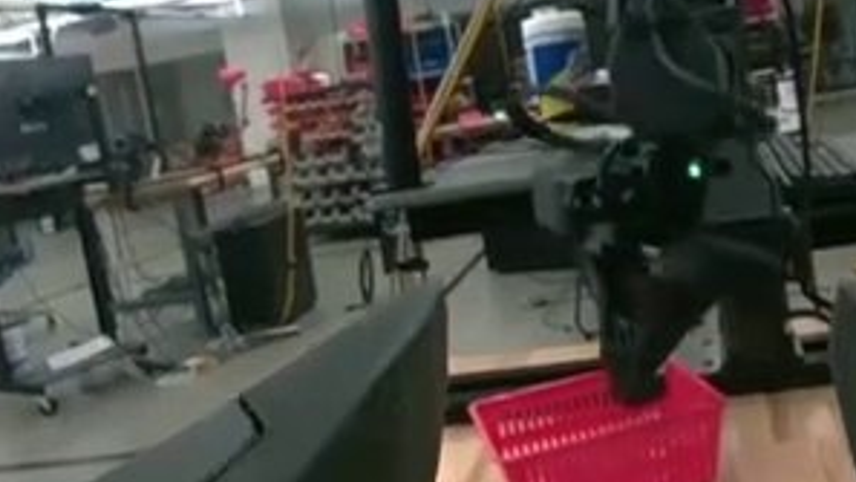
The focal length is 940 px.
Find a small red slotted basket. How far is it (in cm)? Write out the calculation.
Pixel: (598, 457)
Endpoints: (502, 469), (721, 415)
Size in pixels = √((721 - 502)² + (469 - 415)²) = 226 px
True size ≈ 14.1 cm
Distance = focal length · true size / size in pixels = 940 · 14.1 / 226 = 58.6 cm
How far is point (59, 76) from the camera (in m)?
3.662
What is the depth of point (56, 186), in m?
3.575
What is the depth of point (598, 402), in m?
0.682
